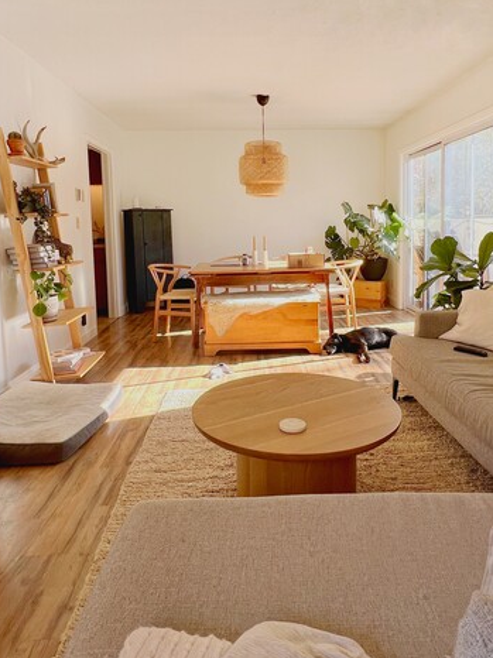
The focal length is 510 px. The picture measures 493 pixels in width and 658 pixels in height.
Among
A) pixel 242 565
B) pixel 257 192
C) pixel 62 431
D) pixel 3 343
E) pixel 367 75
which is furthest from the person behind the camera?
pixel 257 192

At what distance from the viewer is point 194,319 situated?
191 inches

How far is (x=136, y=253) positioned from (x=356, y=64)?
3770 mm

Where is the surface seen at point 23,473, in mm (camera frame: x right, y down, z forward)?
(-1074, 676, 2649)

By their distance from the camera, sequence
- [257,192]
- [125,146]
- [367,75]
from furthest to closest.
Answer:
[125,146] → [257,192] → [367,75]

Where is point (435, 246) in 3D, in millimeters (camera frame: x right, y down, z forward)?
(1401, -626, 3632)

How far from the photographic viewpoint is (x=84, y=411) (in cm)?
312

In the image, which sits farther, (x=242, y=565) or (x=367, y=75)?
(x=367, y=75)

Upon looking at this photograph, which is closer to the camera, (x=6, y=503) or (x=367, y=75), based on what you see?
(x=6, y=503)

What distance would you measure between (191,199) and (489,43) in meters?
4.48

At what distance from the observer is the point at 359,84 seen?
176 inches

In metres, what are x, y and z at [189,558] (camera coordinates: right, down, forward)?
(-0.13, 0.52, 1.27)

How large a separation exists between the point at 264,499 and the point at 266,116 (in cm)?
548

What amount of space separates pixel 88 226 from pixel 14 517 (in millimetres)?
3420

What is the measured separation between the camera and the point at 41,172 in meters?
3.94

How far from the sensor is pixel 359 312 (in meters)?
6.34

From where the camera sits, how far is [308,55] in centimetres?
365

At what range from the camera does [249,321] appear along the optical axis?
182 inches

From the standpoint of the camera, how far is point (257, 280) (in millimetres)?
4549

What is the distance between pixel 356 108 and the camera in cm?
548

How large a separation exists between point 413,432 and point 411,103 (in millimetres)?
4005

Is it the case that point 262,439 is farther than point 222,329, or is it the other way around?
point 222,329

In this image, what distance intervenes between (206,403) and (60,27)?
8.68ft
